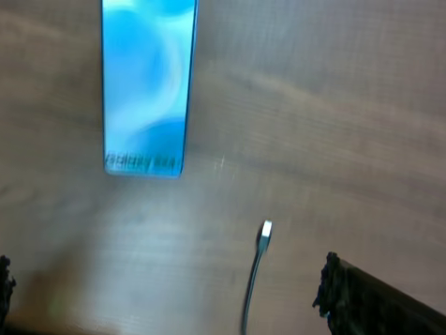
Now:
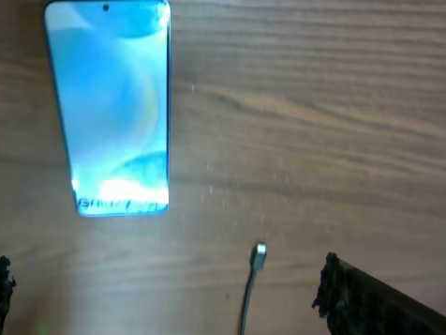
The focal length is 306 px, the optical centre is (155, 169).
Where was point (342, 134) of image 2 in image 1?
[344, 122]
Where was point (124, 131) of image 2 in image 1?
[152, 96]
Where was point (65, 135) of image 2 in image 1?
[104, 95]
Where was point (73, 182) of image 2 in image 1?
[105, 137]
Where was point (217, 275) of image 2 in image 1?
[223, 254]
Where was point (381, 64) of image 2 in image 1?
[380, 59]
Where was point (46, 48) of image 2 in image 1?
[99, 22]
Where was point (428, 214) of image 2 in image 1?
[434, 216]
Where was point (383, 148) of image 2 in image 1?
[385, 140]
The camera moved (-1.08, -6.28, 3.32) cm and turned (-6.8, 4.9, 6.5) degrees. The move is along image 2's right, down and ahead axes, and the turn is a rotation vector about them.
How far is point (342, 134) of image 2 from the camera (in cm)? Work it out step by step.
Same point in image 1: (344, 122)
Lens distortion: small
Corrected for the turn = (344, 122) rotated by (6.8, -4.9, -6.5) degrees = (306, 68)
Shift in y = 68 - 134 = -66 px
Pixels from centre = 68 - 169 = -101 px
Depth = (focal length * move down - pixels from centre * move ahead) / shift = (306 * (-6.28) - (-101) * 3.32) / (-66) = (-1921.68 - (-335.32)) / (-66) = -1586.36 / (-66) = 24.0 cm
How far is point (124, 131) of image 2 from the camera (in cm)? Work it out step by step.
Same point in image 1: (152, 96)
Lens distortion: small
Corrected for the turn = (152, 96) rotated by (6.8, -4.9, -6.5) degrees = (114, 58)
Shift in y = 58 - 131 = -73 px
Pixels from centre = 58 - 169 = -111 px
Depth = (focal length * move down - pixels from centre * move ahead) / shift = (306 * (-6.28) - (-111) * 3.32) / (-73) = (-1921.68 - (-368.52)) / (-73) = -1553.16 / (-73) = 21.3 cm
